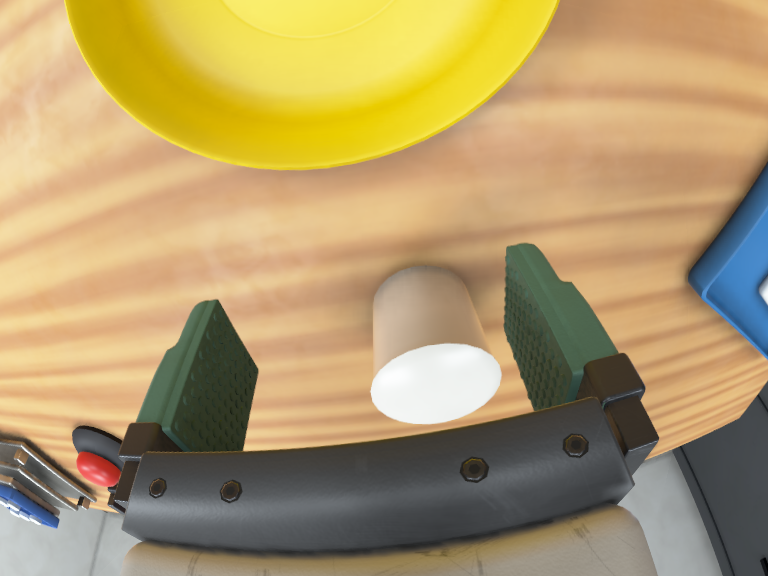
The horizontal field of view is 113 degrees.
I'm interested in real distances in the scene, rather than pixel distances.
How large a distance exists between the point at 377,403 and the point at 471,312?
0.268ft

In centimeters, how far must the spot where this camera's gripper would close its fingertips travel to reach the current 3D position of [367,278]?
14.0

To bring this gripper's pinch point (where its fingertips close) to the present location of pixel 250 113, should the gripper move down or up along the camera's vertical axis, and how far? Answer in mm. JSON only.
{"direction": "up", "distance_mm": 95}

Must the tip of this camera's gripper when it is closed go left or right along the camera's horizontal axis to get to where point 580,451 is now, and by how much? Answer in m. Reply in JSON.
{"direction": "right", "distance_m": 0.038}

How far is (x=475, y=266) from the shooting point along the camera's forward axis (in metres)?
0.268

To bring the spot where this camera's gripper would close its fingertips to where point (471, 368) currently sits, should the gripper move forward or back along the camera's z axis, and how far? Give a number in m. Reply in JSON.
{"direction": "forward", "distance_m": 0.079}

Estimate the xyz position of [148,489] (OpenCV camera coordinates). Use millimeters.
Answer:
(-48, 41, 61)

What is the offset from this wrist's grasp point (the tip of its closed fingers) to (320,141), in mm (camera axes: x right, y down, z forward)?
(-23, -76, 35)

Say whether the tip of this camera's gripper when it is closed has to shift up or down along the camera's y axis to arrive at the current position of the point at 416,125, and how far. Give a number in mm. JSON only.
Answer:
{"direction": "up", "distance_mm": 80}

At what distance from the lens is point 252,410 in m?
0.363

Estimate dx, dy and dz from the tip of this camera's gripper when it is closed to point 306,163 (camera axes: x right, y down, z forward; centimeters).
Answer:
(-2.8, -6.4, 2.9)

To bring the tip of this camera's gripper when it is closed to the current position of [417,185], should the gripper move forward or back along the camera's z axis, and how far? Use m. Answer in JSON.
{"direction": "forward", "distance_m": 0.098}

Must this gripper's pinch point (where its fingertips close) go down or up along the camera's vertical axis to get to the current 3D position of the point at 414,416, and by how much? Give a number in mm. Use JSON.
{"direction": "down", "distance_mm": 72}

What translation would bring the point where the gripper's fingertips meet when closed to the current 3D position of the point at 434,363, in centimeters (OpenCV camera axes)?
(3.3, 3.1, 7.4)

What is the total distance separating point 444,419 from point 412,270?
0.334 feet

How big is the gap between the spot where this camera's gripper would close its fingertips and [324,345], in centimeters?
18.7

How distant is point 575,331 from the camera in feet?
0.271

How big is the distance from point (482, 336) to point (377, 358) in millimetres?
64

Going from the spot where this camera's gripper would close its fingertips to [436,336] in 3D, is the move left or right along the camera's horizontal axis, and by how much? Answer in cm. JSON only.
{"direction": "right", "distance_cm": 3.4}

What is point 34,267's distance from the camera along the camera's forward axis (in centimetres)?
24.0
